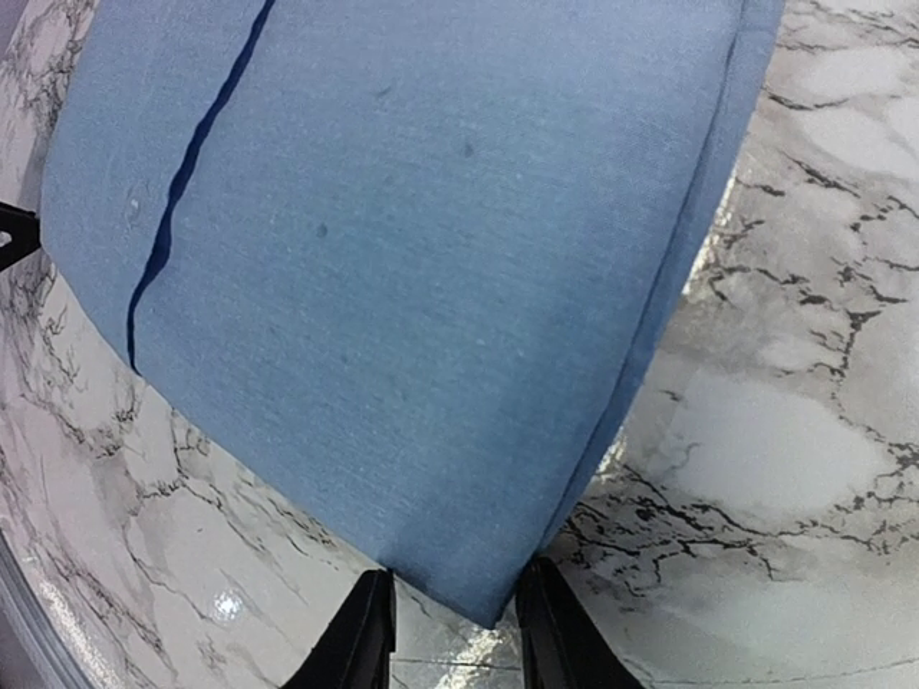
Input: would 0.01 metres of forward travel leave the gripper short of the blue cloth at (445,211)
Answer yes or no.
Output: yes
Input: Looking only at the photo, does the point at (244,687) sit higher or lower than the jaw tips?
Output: lower
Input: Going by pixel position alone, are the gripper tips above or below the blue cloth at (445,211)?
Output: below
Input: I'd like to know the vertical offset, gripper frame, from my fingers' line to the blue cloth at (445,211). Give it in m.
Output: up 0.070 metres
